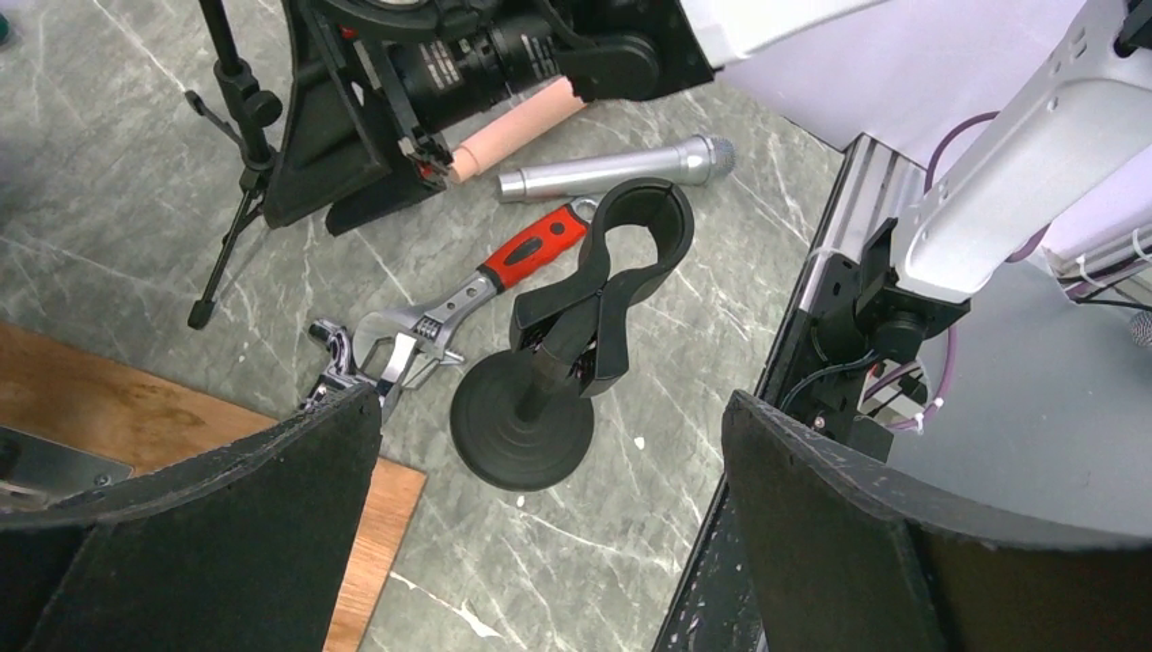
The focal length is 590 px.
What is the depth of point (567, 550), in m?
0.43
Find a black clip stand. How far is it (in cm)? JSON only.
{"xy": [522, 401], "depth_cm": 42.8}
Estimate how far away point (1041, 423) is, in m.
0.58
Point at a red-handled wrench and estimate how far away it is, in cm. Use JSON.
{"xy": [429, 319], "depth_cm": 45.6}
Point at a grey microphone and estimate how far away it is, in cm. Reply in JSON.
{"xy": [693, 162], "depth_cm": 55.7}
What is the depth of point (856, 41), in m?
0.61
